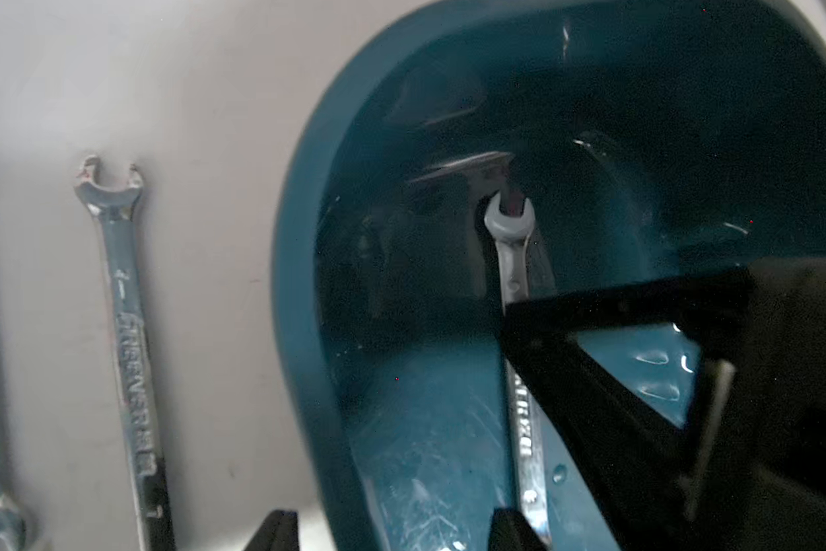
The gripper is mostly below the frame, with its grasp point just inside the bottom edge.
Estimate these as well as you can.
How far away from the viewer does the small silver wrench at (512, 229) sit?
Roughly 14.0cm.
Relative to my fingertips, how far to the side is the small silver wrench at (512, 229)?
From here, 3.6cm to the right.
If I want the jaws centered on the small silver wrench at (512, 229) vertically in the wrist view, how far up or down do I go?
Should be 3.7cm up.
